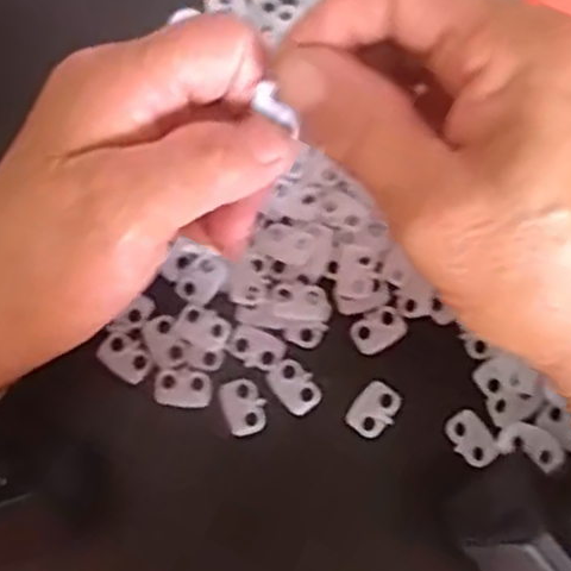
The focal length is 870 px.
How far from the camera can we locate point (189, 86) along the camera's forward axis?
0.765 ft

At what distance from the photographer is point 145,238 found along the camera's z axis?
0.218 metres

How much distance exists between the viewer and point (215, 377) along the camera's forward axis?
1.000 feet

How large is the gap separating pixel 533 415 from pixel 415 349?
0.047 m

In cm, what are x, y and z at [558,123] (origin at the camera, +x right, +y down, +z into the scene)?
(6.2, -3.7, 20.0)

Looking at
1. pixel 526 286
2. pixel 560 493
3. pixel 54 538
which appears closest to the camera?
pixel 526 286

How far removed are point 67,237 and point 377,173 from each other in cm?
7.8

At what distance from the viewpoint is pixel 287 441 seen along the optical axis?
0.303 meters

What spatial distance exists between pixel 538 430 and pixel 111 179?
0.178 metres

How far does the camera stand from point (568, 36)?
0.206 metres

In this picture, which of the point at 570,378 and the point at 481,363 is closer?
the point at 570,378

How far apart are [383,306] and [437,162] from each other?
0.344ft

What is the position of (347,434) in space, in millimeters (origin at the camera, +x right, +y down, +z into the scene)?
(22, 52, 304)

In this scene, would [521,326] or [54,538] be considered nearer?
[521,326]

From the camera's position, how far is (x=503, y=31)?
207mm

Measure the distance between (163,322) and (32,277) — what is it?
9.7cm

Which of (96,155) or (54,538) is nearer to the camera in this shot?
(96,155)

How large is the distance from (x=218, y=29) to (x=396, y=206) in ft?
0.222

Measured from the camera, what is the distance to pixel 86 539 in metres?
0.294

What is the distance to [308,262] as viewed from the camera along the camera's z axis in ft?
1.015

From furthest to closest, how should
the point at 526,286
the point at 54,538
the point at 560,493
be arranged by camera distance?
the point at 54,538 → the point at 560,493 → the point at 526,286

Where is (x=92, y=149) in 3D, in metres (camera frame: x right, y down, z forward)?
(-0.048, -0.034, 0.215)

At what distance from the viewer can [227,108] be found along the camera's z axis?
246 millimetres
